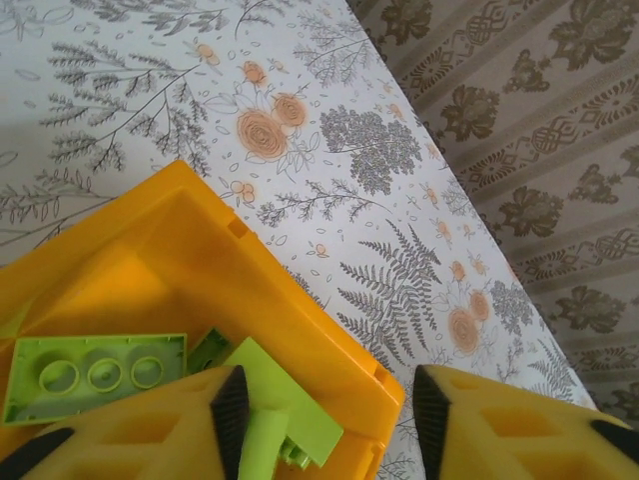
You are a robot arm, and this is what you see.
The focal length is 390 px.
Q1. need to line the fingers up with the lime green lego near (x=63, y=377), which way, left or right?
A1. Left.

Q2. how far in front of the tool tip is the lime green lego near (x=63, y=377), along the approach
Answer in cm.
A2. 3.8 cm.

